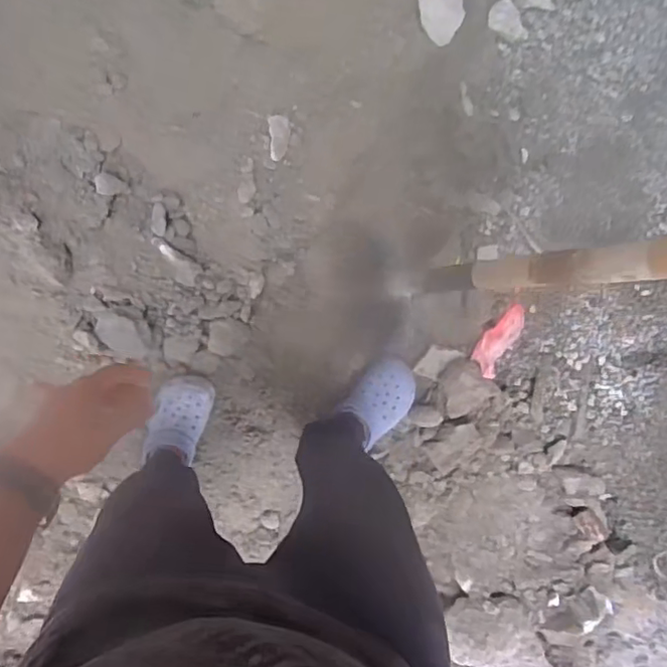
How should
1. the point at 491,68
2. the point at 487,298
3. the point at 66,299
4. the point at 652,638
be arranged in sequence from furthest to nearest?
1. the point at 652,638
2. the point at 487,298
3. the point at 66,299
4. the point at 491,68

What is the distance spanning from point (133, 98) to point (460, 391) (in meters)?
0.835

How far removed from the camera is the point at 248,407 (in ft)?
4.181

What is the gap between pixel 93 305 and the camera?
109.9 cm

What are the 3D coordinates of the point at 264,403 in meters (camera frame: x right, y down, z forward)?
(-0.148, 0.150, 1.266)

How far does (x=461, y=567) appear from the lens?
1351mm

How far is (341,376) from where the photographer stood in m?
1.293

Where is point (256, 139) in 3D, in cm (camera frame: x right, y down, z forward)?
(-13.1, -32.7, 101.4)

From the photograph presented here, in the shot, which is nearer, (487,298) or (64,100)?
(64,100)

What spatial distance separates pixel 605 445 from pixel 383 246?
674 mm

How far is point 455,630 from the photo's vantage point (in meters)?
1.342

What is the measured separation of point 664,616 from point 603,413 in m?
0.559

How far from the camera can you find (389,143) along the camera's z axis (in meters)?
1.065

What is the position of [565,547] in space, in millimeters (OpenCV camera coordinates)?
(531, 491, 1380)

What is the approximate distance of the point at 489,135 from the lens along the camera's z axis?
1.040 metres

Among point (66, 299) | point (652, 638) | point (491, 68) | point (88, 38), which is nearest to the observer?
point (88, 38)

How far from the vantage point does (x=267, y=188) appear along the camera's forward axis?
106.7cm

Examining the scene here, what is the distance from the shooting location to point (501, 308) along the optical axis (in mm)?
1219

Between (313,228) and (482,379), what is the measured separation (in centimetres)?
47.6

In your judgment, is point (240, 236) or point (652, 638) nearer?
point (240, 236)

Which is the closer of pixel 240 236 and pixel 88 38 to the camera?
pixel 88 38

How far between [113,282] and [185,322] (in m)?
0.166

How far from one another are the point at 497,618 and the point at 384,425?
52.0cm
